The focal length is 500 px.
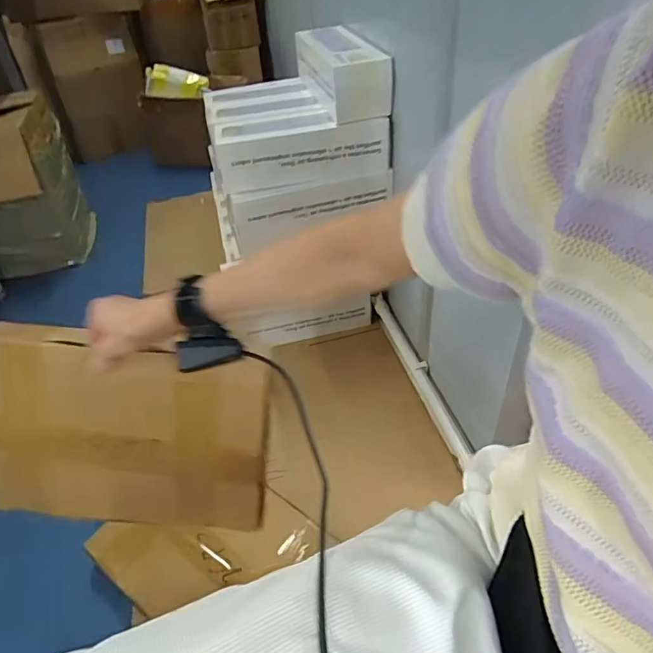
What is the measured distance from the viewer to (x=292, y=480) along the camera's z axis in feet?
3.109

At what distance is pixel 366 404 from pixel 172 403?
1.606 feet

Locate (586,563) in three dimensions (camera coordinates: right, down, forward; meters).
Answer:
(0.139, 0.127, 0.275)

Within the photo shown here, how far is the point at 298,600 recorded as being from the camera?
1.122ft

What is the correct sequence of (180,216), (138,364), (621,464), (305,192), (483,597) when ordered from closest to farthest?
(621,464)
(483,597)
(138,364)
(305,192)
(180,216)

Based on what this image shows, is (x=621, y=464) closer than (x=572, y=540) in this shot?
Yes

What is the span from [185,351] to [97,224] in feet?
4.738

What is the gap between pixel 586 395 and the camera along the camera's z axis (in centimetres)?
24.6

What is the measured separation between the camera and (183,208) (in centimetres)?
185.3

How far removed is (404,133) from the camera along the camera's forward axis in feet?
3.214

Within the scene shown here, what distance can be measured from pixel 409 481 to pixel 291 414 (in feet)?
0.839

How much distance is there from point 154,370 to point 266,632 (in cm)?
35.1

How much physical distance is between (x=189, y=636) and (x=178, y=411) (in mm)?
333

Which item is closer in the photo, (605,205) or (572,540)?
(605,205)

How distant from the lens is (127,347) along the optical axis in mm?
533

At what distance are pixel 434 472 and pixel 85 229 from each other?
1320 mm

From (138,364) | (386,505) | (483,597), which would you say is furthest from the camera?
(386,505)

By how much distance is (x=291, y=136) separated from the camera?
0.950 m

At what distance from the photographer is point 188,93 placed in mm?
2012

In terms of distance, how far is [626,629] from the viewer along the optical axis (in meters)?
0.269

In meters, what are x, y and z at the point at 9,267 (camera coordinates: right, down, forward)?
(-0.965, -0.180, 1.501)

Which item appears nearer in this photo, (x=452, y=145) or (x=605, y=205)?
(x=605, y=205)

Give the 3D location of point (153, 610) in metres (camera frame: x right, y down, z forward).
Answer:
(-0.265, 0.433, 0.767)
